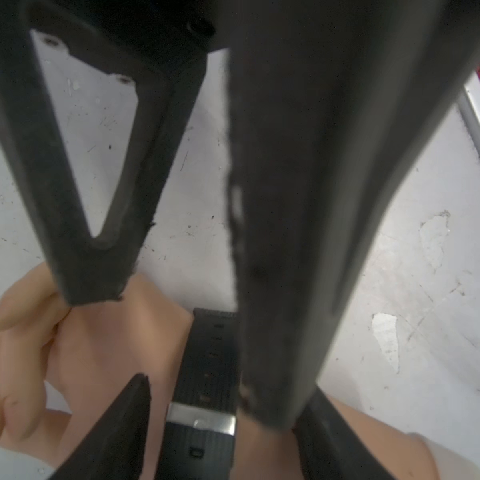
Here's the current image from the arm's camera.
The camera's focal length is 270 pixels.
How far should you strafe to line up with the black-strapped watch near x=199, y=429?
Left by 0.008 metres.

